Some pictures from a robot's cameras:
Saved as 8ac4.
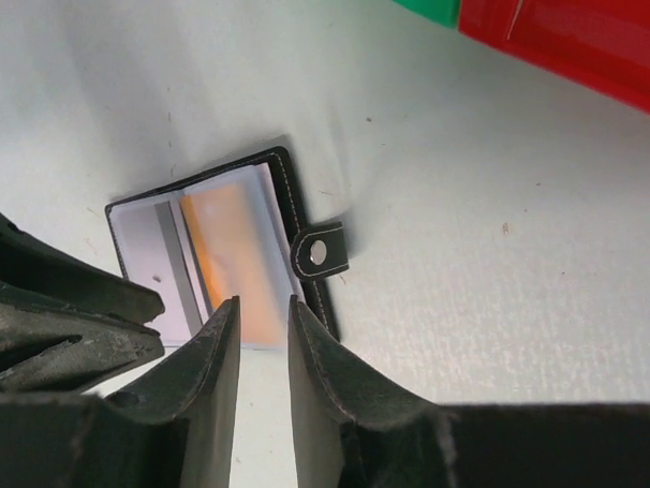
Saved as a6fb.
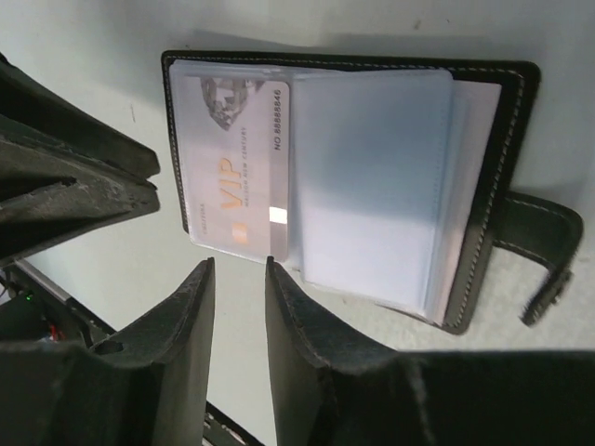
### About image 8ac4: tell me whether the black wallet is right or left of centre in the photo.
Left

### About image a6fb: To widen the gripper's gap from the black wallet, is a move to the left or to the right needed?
Left

